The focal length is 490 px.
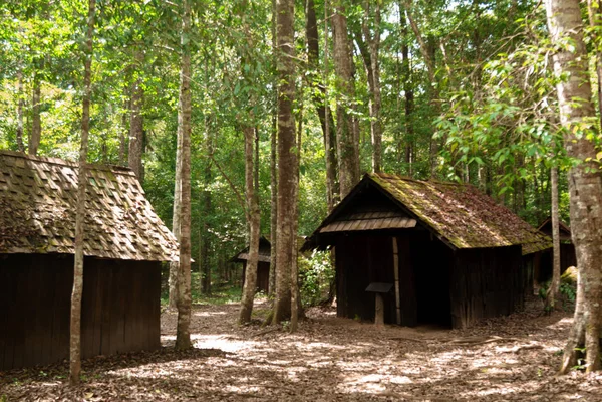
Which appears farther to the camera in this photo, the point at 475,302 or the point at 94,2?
the point at 475,302

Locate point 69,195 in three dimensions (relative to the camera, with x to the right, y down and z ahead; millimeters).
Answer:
(-5079, -121, 10867)

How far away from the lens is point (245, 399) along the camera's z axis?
25.0 ft

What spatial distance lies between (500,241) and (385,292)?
388 cm

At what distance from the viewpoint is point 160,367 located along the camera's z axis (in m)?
9.58

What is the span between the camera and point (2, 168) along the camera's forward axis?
33.2ft

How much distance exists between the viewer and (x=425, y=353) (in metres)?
11.4

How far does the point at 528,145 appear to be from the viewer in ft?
19.5

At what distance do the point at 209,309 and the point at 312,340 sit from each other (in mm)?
11691

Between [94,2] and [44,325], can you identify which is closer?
[94,2]

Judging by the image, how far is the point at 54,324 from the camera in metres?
9.91

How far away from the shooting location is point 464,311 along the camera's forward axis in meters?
14.5

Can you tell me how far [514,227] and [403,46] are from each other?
1360cm

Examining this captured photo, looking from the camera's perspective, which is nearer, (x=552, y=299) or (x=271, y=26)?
(x=552, y=299)

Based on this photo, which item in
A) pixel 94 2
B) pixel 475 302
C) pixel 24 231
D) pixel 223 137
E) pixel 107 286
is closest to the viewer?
pixel 94 2

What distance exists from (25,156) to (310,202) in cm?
2986

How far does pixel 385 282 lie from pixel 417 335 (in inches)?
87.6

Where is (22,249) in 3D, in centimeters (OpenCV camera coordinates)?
(-494, 86, 878)

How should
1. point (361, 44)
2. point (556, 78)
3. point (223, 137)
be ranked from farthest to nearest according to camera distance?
1. point (223, 137)
2. point (361, 44)
3. point (556, 78)

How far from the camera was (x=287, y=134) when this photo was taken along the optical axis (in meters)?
15.0

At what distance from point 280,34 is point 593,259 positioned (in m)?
10.6

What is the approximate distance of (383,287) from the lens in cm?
1516

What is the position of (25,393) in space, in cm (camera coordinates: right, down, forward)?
(-405, 282, 727)
